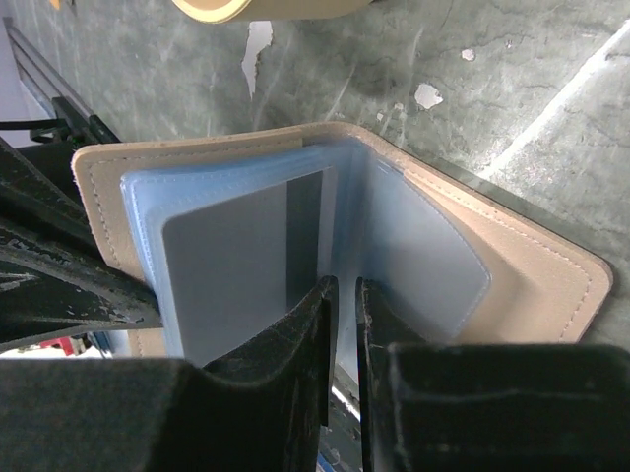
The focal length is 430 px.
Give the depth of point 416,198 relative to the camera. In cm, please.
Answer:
It's 11.9 cm away.
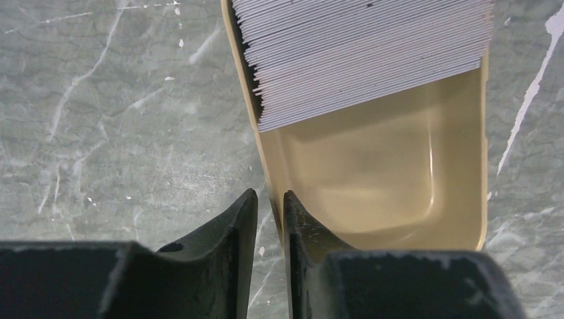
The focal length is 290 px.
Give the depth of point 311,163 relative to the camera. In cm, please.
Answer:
It's 17.4 cm away.
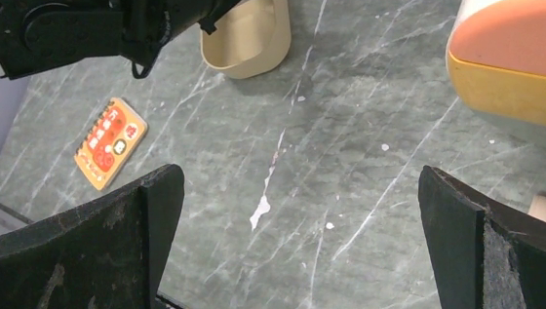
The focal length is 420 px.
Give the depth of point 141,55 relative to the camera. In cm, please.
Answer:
It's 32.2 cm away.
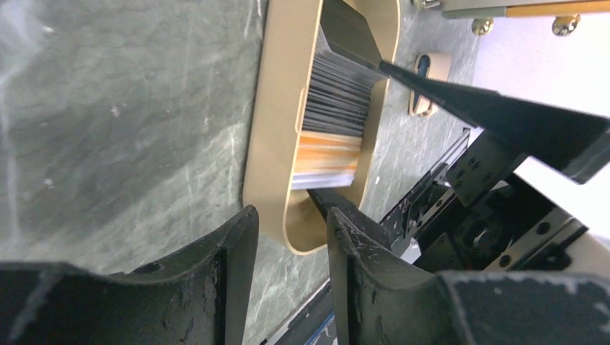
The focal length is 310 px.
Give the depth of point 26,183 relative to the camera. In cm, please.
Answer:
It's 11.8 cm away.
